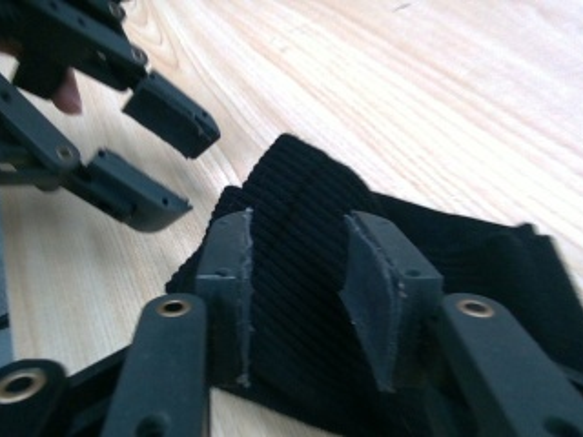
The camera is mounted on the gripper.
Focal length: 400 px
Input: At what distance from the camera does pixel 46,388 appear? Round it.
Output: 5 cm
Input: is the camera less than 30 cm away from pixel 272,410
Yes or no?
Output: yes
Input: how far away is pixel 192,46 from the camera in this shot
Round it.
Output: 29 cm
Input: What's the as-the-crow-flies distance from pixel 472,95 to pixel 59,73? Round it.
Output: 21 cm
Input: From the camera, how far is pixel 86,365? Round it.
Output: 14 cm
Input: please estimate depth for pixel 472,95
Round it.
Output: 23 cm
